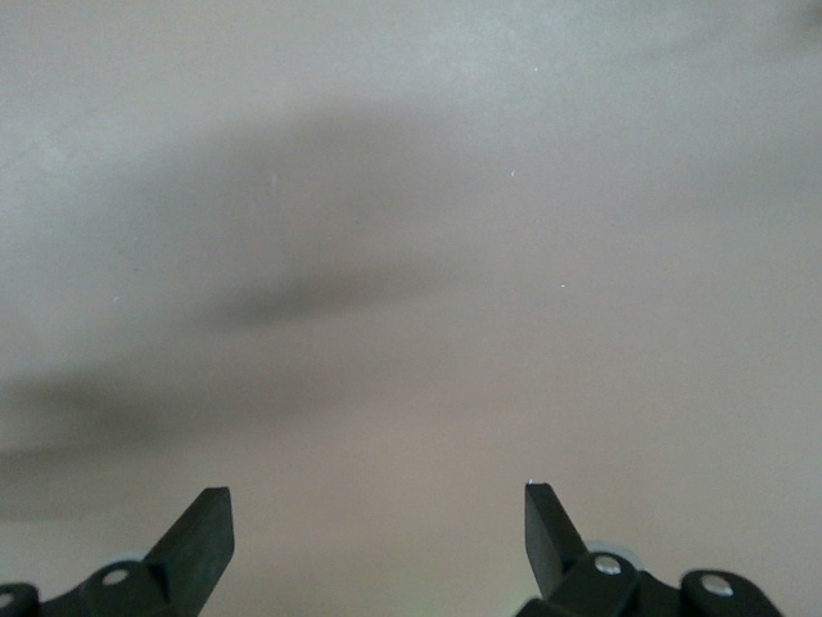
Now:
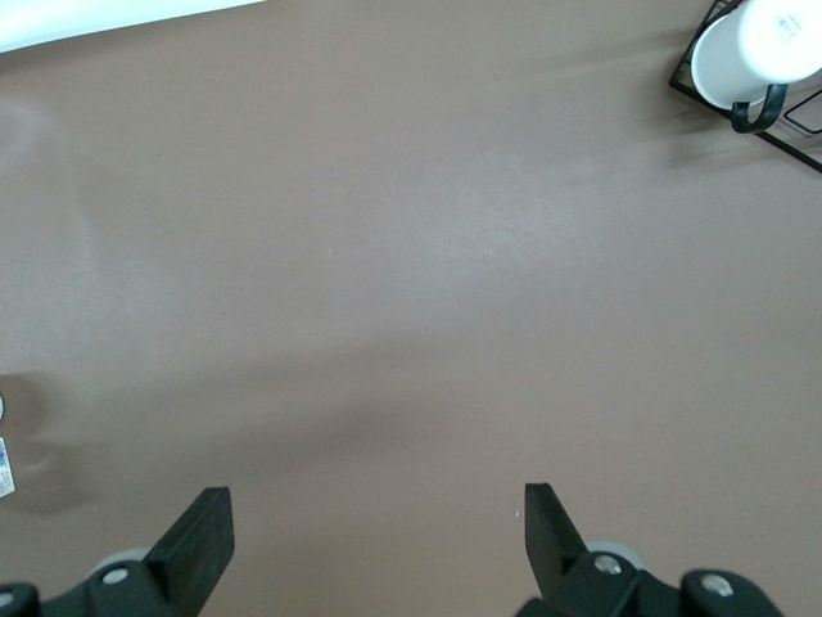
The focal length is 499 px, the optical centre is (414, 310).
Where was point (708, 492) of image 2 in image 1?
[755, 456]
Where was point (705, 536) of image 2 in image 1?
[741, 496]
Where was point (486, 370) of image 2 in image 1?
[500, 334]
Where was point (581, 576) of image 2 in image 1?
on the gripper
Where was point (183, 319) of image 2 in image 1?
[84, 282]
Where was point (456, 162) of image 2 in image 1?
[462, 31]
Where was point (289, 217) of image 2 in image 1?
[207, 132]
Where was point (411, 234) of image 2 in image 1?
[394, 152]
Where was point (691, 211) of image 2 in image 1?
out of view
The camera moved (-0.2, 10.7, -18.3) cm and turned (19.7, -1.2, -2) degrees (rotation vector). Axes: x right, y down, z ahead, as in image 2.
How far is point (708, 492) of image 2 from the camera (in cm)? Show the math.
In image 1: (755, 456)
Lens distortion: small
Without the rotation = (755, 456) rotated by (-19.7, 1.2, 2) degrees = (829, 693)
Parallax in y = 693 − 492 = 201 px
Pixels from centre = 693 − 310 = 383 px
Depth = (focal length × move down − pixels from centre × move ahead) ÷ parallax = (499 × 10.7 − 383 × (-18.3)) ÷ 201 = (5339.3 − (-7008.9)) ÷ 201 = 12348.2 ÷ 201 = 61.4 cm
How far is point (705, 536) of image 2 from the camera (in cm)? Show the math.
In image 1: (741, 496)
Lens distortion: small
Without the rotation = (741, 496) rotated by (-19.7, 1.2, 2) degrees = (824, 753)
Parallax in y = 753 − 536 = 217 px
Pixels from centre = 753 − 310 = 443 px
Depth = (focal length × move down − pixels from centre × move ahead) ÷ parallax = (499 × 10.7 − 443 × (-18.3)) ÷ 217 = (5339.3 − (-8106.9)) ÷ 217 = 13446.2 ÷ 217 = 62.0 cm
